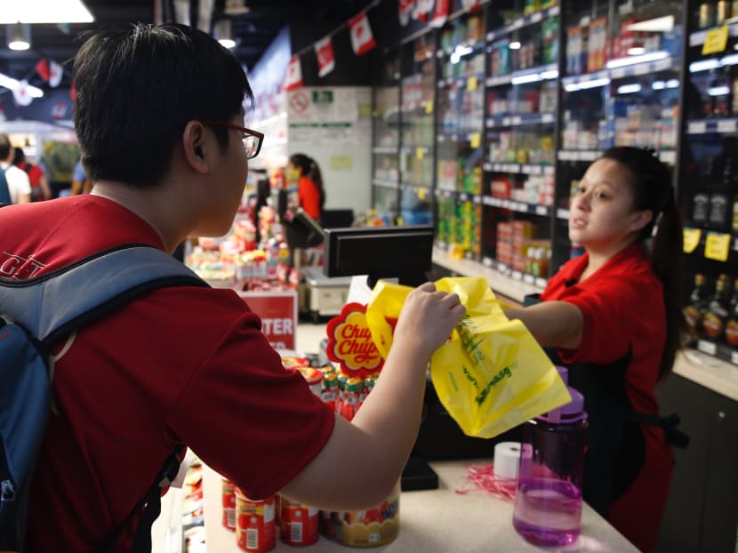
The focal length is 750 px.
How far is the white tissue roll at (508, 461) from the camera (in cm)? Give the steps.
Opposite edges: (506, 441), (506, 480)
Physical size ≈ 10.0 cm
Size in the image = 480 - 441 = 39 px
Distance = focal length * physical size / size in the image = 750 * 10.0 / 39 = 192.3 cm
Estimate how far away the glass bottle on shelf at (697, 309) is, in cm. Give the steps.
Opposite edges: (700, 273), (691, 335)
Physical size ≈ 28.6 cm
Size in the image = sqrt((700 - 691)^2 + (335 - 273)^2) = 63 px
Distance = focal length * physical size / size in the image = 750 * 28.6 / 63 = 340.5 cm
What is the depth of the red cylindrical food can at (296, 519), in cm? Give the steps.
Opposite edges: (297, 502), (297, 547)
Physical size ≈ 9.7 cm
Size in the image = 547 - 502 = 45 px
Distance = focal length * physical size / size in the image = 750 * 9.7 / 45 = 161.7 cm
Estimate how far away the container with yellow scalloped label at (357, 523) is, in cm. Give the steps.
Opposite edges: (320, 527), (400, 495)
Physical size ≈ 18.7 cm
Size in the image = sqrt((400 - 320)^2 + (527 - 495)^2) = 86 px
Distance = focal length * physical size / size in the image = 750 * 18.7 / 86 = 163.1 cm
